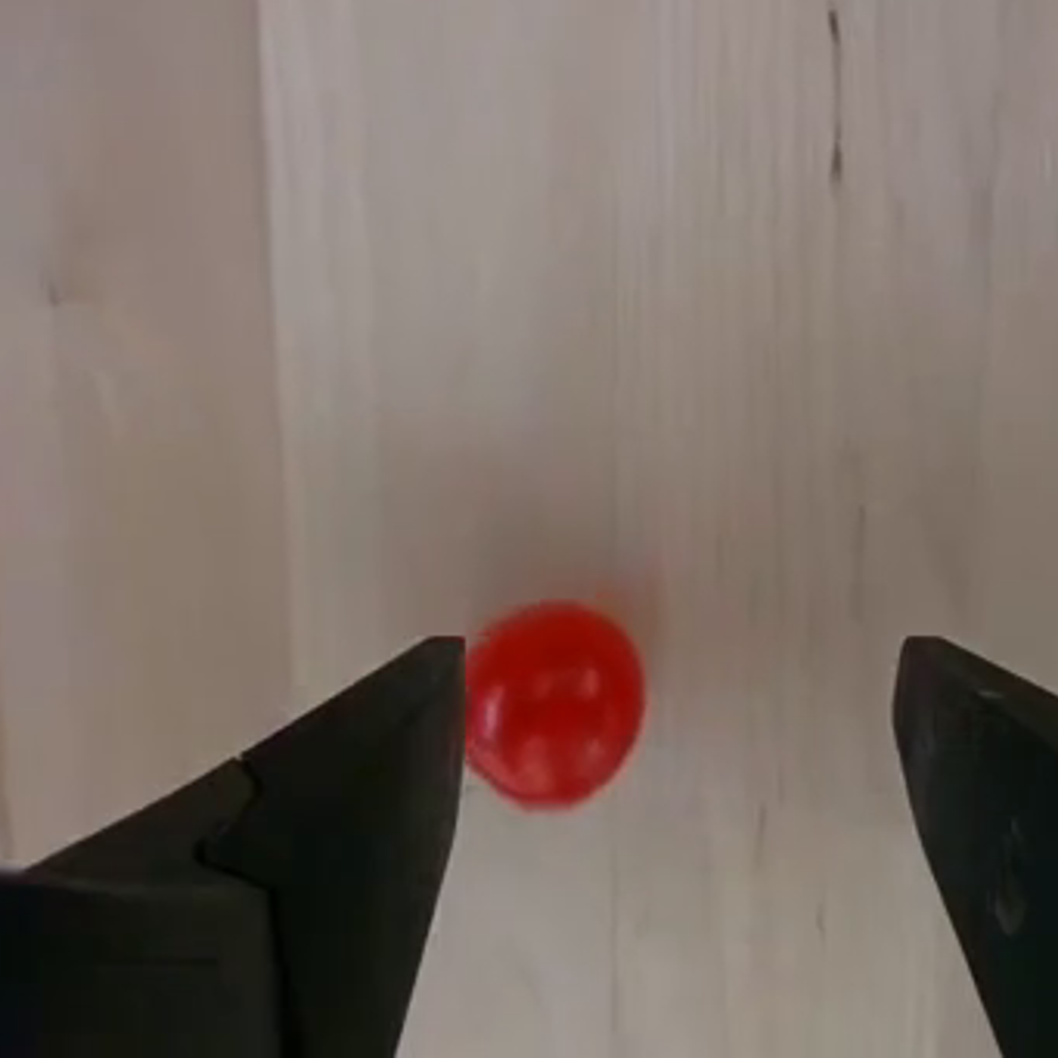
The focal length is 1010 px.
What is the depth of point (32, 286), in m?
0.131
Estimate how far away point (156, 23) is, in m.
0.125
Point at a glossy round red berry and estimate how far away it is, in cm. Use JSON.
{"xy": [550, 702], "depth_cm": 11.7}
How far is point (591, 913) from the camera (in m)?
0.139
